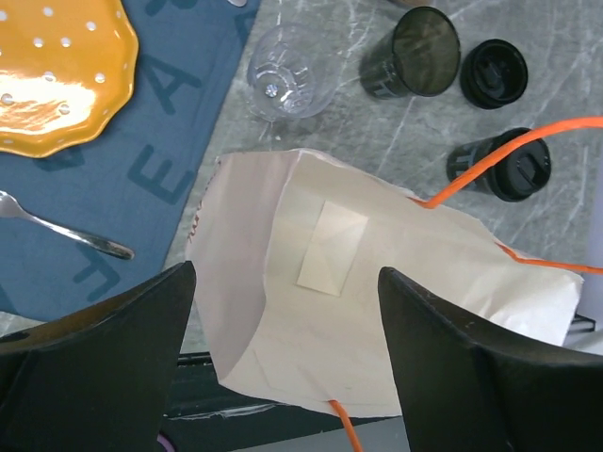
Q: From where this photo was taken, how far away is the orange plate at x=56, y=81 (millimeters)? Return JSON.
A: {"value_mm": 336}
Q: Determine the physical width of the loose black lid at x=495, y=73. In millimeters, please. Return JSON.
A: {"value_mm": 90}
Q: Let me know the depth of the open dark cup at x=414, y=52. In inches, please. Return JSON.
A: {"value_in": 17.4}
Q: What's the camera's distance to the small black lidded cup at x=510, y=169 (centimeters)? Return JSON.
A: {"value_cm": 42.1}
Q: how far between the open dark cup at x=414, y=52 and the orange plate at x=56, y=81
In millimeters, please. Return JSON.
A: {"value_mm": 386}
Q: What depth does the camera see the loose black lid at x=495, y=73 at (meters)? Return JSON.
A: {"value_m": 0.508}
